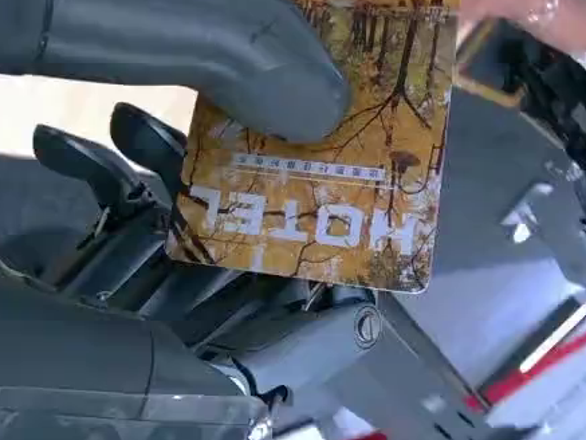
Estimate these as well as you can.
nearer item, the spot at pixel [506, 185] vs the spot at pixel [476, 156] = the spot at pixel [476, 156]
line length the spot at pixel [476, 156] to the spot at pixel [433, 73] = 2.7 m
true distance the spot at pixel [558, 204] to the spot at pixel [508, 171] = 0.7 m
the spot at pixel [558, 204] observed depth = 3.4 m
